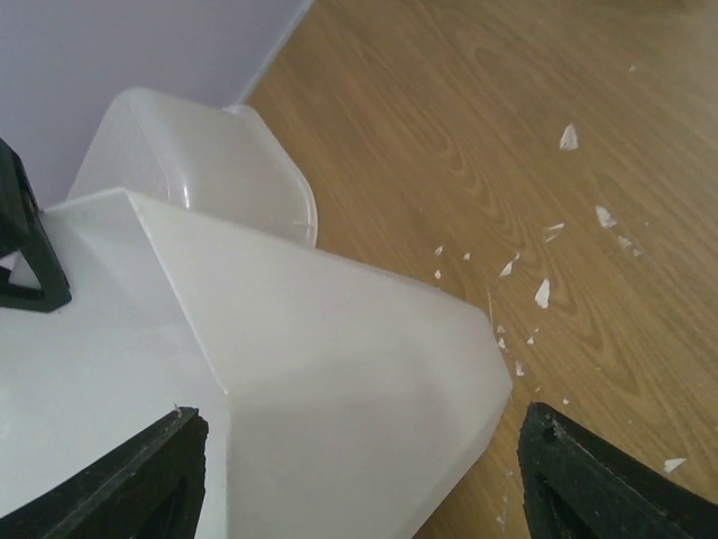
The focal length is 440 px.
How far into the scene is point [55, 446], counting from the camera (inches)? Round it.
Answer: I'd say 11 inches.
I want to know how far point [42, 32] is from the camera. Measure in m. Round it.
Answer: Maybe 0.46 metres.
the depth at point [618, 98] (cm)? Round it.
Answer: The depth is 31 centimetres.
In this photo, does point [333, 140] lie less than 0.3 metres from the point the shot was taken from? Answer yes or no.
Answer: no
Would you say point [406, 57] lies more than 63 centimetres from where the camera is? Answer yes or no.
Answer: no
